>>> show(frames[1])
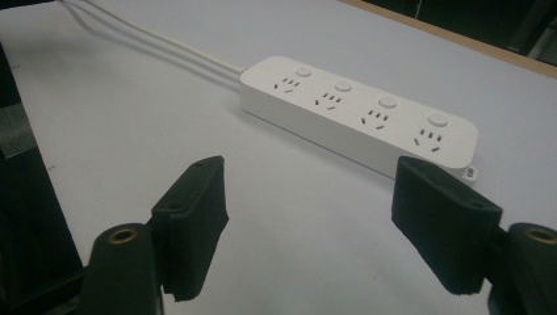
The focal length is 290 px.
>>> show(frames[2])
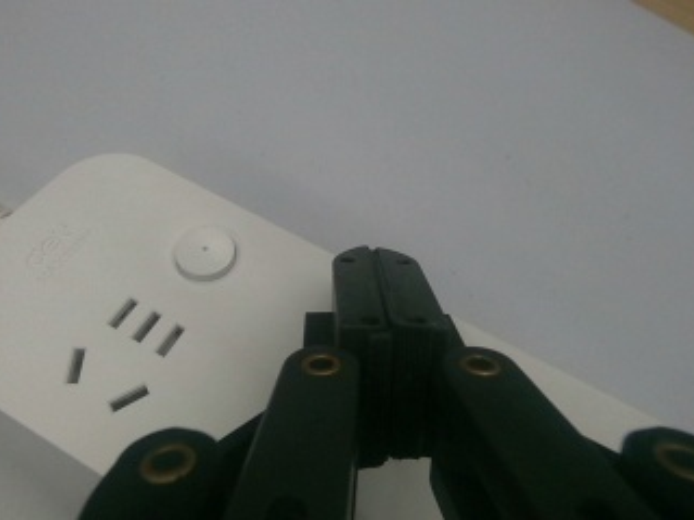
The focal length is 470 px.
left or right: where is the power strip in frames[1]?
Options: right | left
right
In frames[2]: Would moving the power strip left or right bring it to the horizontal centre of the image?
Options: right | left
right
